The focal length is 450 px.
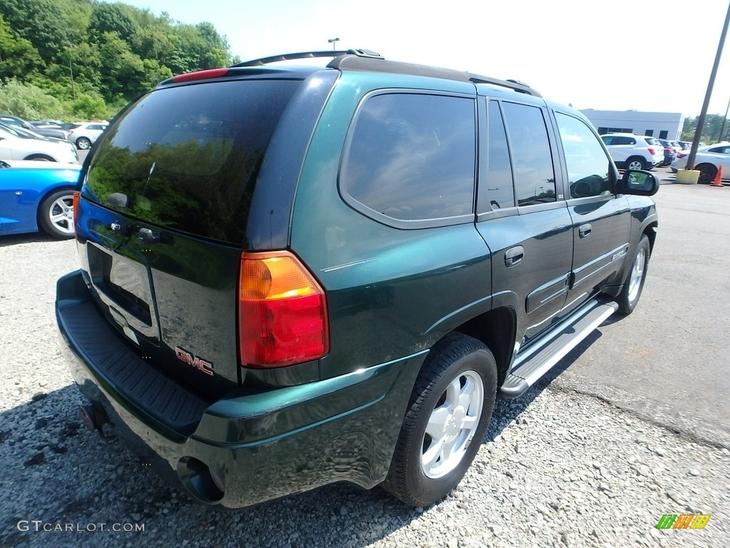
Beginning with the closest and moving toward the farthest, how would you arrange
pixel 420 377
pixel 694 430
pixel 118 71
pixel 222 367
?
pixel 222 367 → pixel 420 377 → pixel 694 430 → pixel 118 71

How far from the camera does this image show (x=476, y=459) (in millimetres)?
2484

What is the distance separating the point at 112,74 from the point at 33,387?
8012cm

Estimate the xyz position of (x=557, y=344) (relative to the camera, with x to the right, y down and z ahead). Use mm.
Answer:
(1257, 460, 2975)

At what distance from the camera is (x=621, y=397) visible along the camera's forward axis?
3.13 meters

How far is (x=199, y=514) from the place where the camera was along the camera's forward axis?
204 centimetres

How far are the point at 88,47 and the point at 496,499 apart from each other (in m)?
83.5

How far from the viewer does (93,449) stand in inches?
94.7

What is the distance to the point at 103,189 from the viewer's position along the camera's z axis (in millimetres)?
2102

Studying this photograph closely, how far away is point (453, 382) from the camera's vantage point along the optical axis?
2.04 metres

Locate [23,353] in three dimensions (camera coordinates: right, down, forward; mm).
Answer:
(-2462, 572, 3273)

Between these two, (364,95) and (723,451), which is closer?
(364,95)

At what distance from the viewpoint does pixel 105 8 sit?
7669 cm

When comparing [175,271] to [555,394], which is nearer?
[175,271]

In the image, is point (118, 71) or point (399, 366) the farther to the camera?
point (118, 71)

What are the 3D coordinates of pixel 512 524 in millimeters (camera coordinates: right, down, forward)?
(672, 1136, 2066)

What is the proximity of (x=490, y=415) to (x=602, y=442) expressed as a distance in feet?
2.78

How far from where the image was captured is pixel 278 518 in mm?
2031

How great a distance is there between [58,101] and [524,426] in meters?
59.6

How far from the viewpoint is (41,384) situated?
115 inches

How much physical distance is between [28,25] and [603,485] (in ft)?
276

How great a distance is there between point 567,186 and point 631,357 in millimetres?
1744

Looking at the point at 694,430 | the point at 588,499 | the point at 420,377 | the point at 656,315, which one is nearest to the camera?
the point at 420,377
